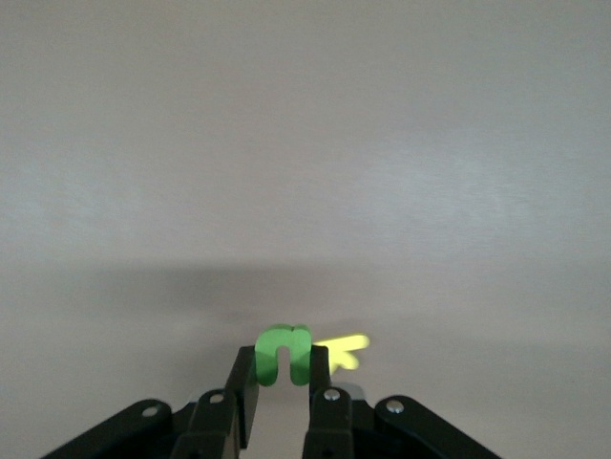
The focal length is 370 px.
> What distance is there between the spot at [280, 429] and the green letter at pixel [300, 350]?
13.0 centimetres
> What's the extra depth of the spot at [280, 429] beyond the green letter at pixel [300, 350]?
9.7 centimetres
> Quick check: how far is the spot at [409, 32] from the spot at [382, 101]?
4.9 centimetres
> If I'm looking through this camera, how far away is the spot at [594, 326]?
23.1 centimetres
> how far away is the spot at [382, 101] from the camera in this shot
24.3 centimetres
